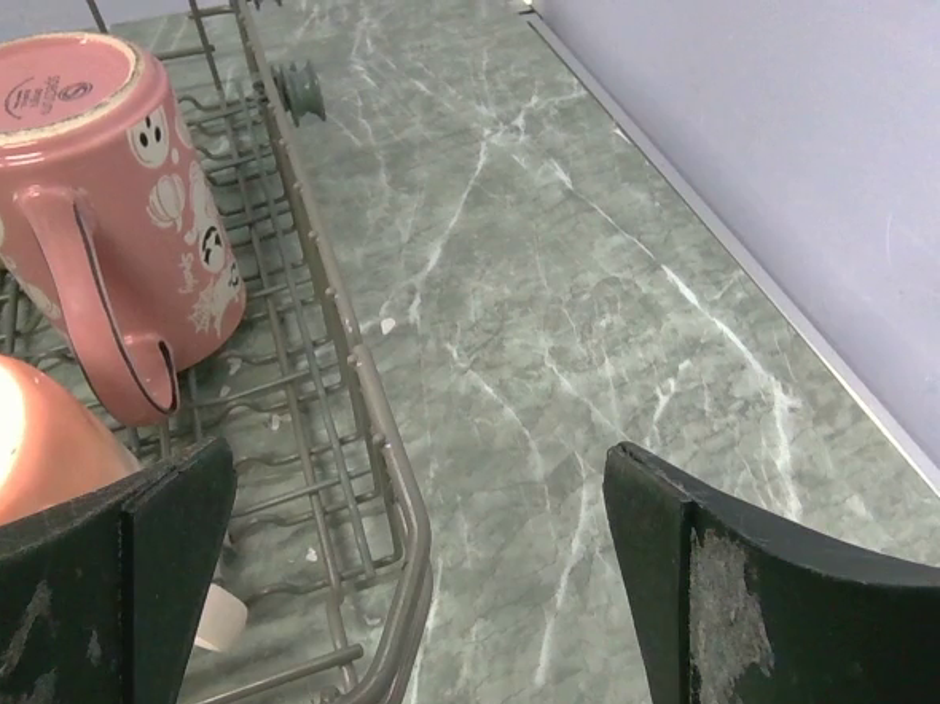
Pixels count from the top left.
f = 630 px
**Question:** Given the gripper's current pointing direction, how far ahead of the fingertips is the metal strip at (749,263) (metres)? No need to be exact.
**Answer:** 0.20 m

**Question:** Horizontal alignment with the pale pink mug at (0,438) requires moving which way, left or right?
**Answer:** left

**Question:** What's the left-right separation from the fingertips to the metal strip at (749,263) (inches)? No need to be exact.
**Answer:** 7 in to the right

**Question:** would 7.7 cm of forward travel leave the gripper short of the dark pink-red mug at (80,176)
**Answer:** yes

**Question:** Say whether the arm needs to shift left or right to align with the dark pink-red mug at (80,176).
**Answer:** left

